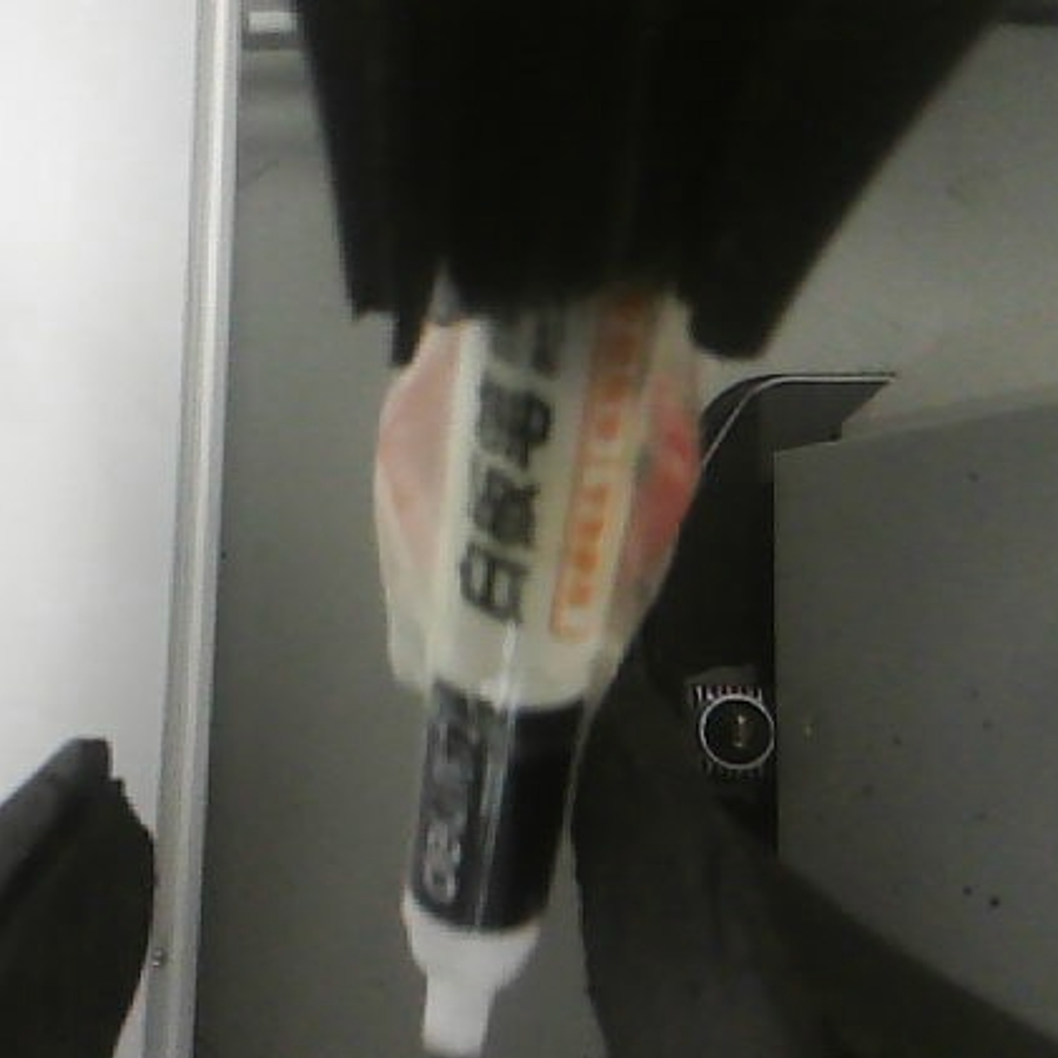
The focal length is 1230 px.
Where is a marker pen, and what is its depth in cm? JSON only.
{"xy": [546, 413], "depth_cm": 9.6}
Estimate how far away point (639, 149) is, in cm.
7.8
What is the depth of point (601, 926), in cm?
11.5
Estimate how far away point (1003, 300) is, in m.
1.049
